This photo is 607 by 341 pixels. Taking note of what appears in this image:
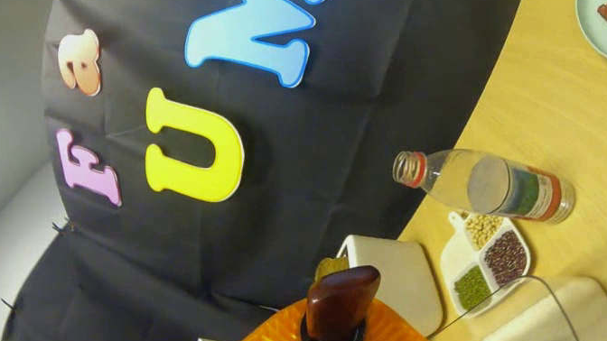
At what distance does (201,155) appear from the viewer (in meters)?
0.78

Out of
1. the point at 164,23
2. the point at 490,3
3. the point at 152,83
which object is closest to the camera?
the point at 490,3

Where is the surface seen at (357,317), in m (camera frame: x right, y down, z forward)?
(0.019, 0.063, 0.097)

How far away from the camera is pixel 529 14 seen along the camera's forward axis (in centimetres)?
31.8

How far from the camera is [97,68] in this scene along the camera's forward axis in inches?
27.49

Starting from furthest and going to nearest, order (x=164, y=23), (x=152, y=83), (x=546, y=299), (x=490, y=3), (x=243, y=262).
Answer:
(x=243, y=262), (x=152, y=83), (x=164, y=23), (x=490, y=3), (x=546, y=299)

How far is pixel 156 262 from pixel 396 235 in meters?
0.82

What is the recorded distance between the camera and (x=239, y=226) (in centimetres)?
84.3

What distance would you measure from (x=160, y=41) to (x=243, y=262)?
77.9 cm

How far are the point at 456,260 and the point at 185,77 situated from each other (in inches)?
29.59

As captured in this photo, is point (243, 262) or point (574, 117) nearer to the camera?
point (574, 117)

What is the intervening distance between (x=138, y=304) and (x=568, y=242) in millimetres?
1321

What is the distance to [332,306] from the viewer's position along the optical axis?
9.3 cm

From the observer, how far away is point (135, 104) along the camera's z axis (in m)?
0.73

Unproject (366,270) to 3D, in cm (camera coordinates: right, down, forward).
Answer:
(2.2, 4.1, 10.0)

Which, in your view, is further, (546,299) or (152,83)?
(152,83)

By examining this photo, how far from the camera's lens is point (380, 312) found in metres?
0.11

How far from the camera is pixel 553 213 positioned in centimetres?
23.0

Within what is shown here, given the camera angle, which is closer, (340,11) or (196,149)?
(340,11)

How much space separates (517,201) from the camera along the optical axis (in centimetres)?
22.5

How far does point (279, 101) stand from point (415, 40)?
0.34 metres

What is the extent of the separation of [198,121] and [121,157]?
0.36m

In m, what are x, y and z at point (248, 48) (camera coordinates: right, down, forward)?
(-0.128, -0.311, 0.603)
